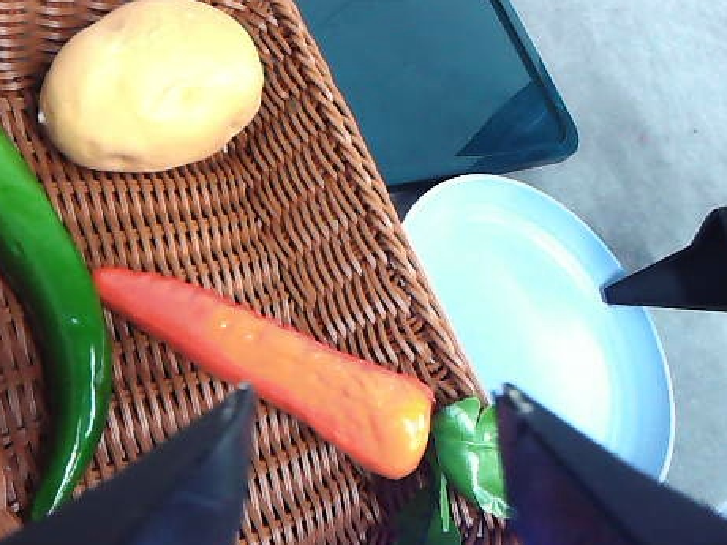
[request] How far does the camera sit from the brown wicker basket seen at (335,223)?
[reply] ~319 mm
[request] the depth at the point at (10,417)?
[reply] ~249 mm
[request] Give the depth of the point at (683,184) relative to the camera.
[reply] ~583 mm
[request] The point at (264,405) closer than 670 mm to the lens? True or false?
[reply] true
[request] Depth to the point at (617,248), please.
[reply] ~498 mm
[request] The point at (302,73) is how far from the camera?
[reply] ~326 mm
